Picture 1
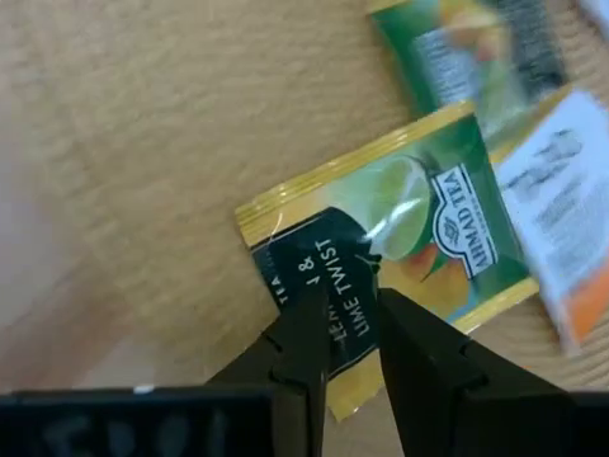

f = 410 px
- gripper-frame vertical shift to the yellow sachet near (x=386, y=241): Up 0.5 inches
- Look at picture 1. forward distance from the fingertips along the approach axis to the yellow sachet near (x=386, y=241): 0.5 inches
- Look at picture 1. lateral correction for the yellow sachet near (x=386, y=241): Right 0.4 inches
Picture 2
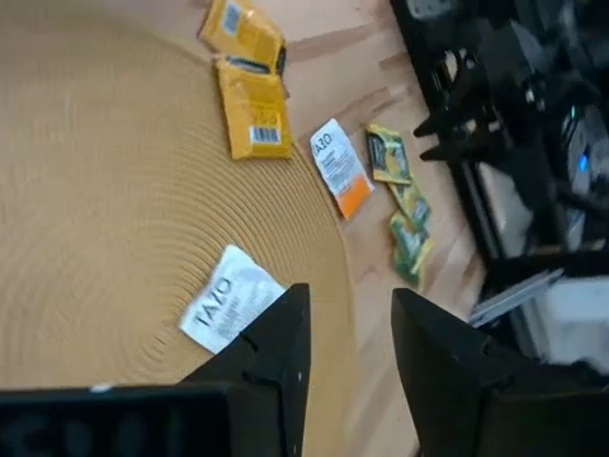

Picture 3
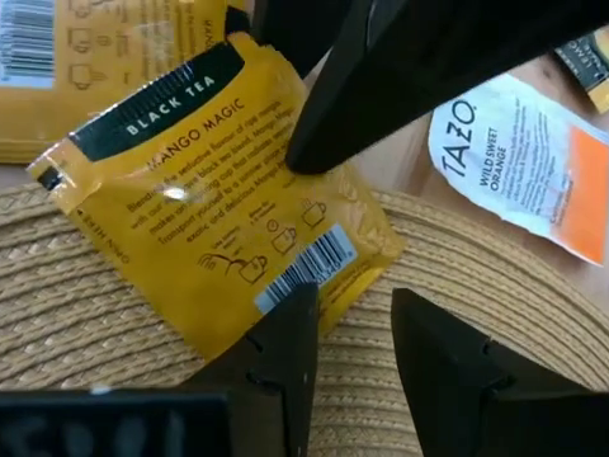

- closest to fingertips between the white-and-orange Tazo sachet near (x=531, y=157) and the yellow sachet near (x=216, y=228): The yellow sachet
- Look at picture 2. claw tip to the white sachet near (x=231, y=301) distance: 6.7 inches
